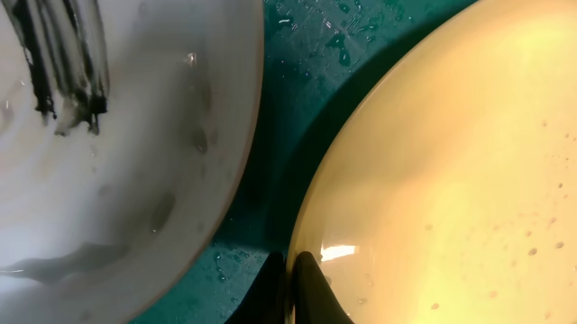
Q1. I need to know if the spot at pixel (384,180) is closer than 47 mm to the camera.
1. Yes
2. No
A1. 2. No

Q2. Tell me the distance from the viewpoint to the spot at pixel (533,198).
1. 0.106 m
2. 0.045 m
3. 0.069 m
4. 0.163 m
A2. 1. 0.106 m

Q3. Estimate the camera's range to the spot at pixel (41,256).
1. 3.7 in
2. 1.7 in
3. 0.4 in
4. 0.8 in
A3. 1. 3.7 in

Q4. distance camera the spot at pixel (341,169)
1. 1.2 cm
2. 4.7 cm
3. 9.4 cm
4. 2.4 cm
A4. 3. 9.4 cm

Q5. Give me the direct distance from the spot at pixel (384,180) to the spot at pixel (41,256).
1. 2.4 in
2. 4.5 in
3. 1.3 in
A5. 2. 4.5 in

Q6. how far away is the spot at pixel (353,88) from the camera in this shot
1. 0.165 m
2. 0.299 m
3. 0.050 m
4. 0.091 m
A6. 4. 0.091 m

